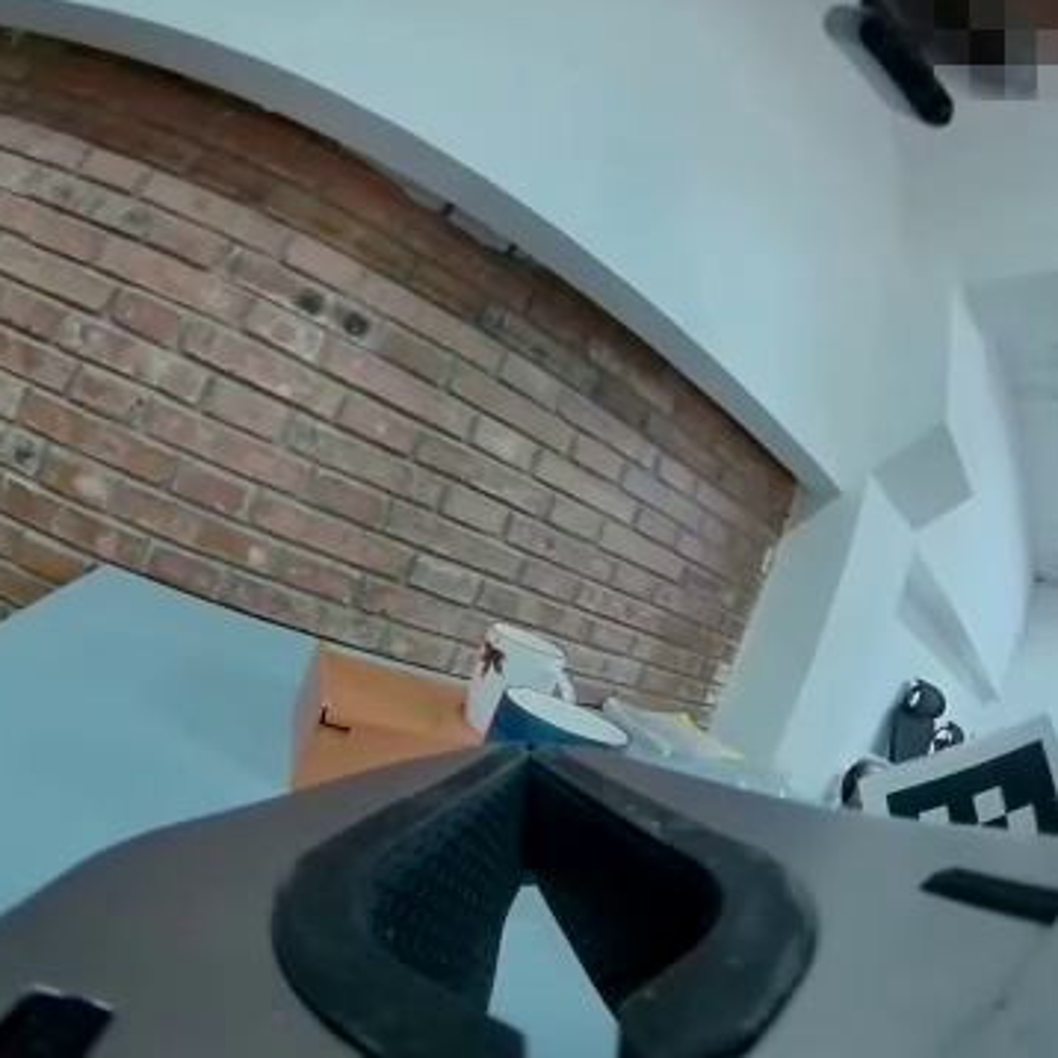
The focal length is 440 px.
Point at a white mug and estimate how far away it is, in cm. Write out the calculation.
Location: (518, 657)
Endpoints: (467, 687), (564, 651)
Span in pixels = √((564 - 467)² + (687 - 651)²) = 103 px
Physical span ≈ 9.0 cm
Depth = focal length · physical span / span in pixels = 440 · 9.0 / 103 = 38.4 cm
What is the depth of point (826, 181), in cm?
79.7
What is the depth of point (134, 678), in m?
0.307
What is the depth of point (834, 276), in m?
0.820
